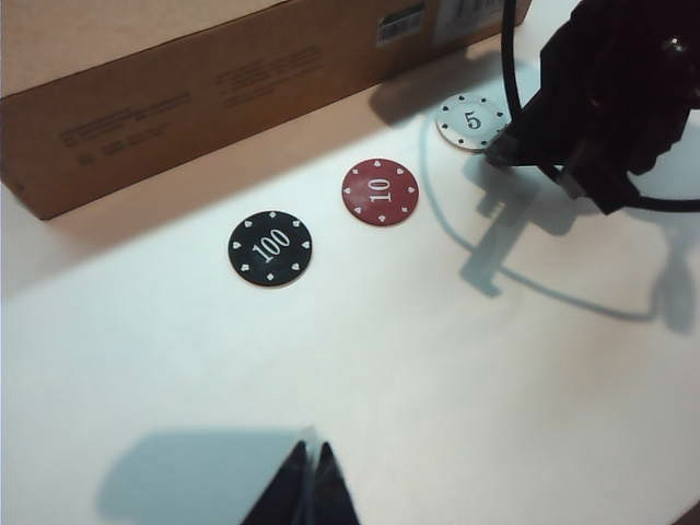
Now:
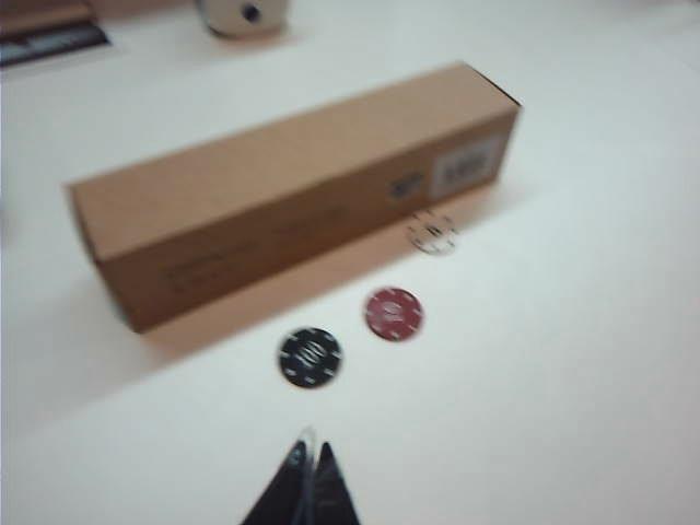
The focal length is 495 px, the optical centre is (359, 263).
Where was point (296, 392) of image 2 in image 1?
[254, 293]
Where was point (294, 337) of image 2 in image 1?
[251, 223]
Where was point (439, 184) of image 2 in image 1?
[445, 22]
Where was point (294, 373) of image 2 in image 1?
[250, 268]
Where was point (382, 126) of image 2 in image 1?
out of view
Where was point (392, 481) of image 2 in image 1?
[375, 402]
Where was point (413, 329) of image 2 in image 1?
[406, 212]
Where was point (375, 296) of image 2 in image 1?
[358, 171]
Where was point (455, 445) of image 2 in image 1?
[457, 357]
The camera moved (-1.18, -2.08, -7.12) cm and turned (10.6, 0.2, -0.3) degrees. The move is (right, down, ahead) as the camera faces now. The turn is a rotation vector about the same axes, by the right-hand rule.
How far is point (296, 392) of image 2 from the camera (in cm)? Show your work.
In image 1: (254, 293)
Lens distortion: small
With the camera's turn undone = (254, 293) rotated by (-10.6, -0.2, 0.3) degrees = (249, 387)
Disparity in x = 249 - 296 = -47 px
Pixels from centre = 249 - 359 = -110 px
Depth = (focal length * move right - pixels from centre * move ahead) / disparity = (495 * (-1.18) - (-110) * (-7.12)) / (-47) = (-584.1 - 783.2) / (-47) = -1367.3 / (-47) = 29.1 cm
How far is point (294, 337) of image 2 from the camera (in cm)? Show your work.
In image 1: (251, 223)
Lens distortion: small
With the camera's turn undone = (251, 223) rotated by (-10.6, -0.2, 0.3) degrees = (249, 314)
Disparity in x = 249 - 294 = -45 px
Pixels from centre = 249 - 359 = -110 px
Depth = (focal length * move right - pixels from centre * move ahead) / disparity = (495 * (-1.18) - (-110) * (-7.12)) / (-45) = (-584.1 - 783.2) / (-45) = -1367.3 / (-45) = 30.4 cm
